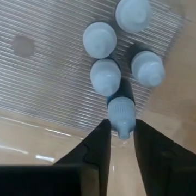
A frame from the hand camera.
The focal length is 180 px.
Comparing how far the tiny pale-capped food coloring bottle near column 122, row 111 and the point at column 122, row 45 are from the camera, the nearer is the tiny pale-capped food coloring bottle near column 122, row 111.
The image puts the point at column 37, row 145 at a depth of 6.8 inches.
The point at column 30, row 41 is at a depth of 5.1 inches.
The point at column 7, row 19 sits 4.8 inches from the camera.
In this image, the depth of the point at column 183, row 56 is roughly 5.0 inches.
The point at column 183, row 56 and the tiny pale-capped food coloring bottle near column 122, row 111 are 2.7 inches apart.
